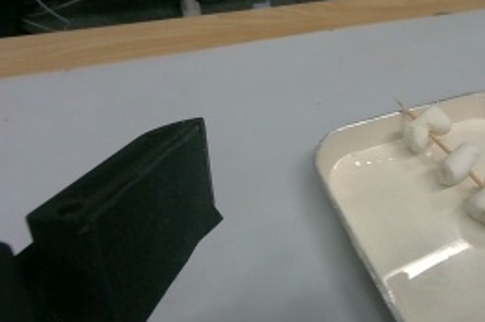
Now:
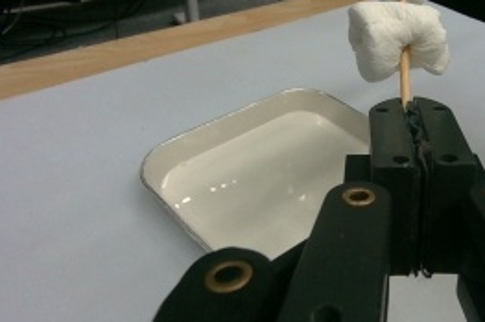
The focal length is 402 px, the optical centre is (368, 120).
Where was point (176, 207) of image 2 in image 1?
[342, 206]
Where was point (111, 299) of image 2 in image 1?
[265, 292]
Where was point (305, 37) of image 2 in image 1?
out of view
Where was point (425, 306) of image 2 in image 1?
out of view
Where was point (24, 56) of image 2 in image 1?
[226, 3]
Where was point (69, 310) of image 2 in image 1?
[227, 289]
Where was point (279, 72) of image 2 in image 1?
[465, 66]
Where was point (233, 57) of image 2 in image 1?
[417, 41]
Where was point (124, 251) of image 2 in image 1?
[285, 239]
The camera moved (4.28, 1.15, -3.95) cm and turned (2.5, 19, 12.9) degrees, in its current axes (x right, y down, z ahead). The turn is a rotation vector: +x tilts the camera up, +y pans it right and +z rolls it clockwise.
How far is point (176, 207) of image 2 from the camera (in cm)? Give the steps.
Same point in image 1: (342, 206)
Lens distortion: small
Corrected for the turn = (342, 206) rotated by (-2.5, -19, -12.9) degrees = (225, 251)
Disparity in x = 225 − 176 = 49 px
Pixels from centre = 225 − 368 = -143 px
Depth = (focal length × move right − pixels from centre × move ahead) / disparity = (402 × 4.28 − (-143) × (-3.95)) / 49 = (1720.56 − 564.85) / 49 = 1155.71 / 49 = 23.6 cm
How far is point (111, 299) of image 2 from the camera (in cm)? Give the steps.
Same point in image 1: (265, 292)
Lens distortion: small
Corrected for the turn = (265, 292) rotated by (-2.5, -19, -12.9) degrees = (154, 378)
Disparity in y = 378 − 299 = 79 px
Pixels from centre = 378 − 120 = 258 px
Depth = (focal length × move down − pixels from centre × move ahead) / disparity = (402 × 1.15 − 258 × (-3.95)) / 79 = (462.3 − (-1019.1)) / 79 = 1481.4 / 79 = 18.8 cm
